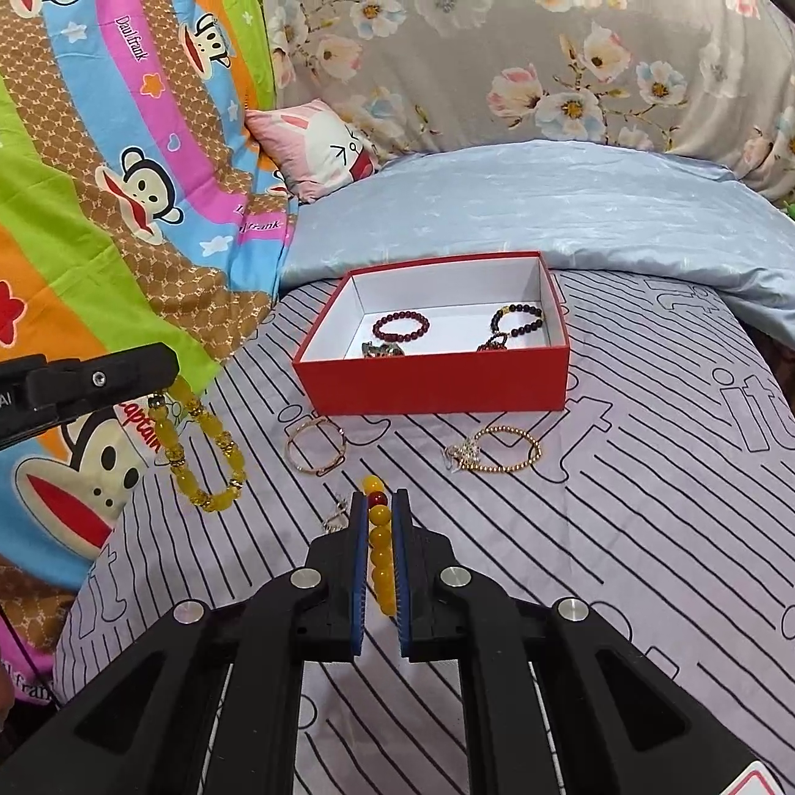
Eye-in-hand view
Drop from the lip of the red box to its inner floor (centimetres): 6
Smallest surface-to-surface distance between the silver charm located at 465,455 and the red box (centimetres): 3
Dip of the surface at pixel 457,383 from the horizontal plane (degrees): 87
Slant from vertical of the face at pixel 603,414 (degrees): 90
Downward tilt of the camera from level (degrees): 42
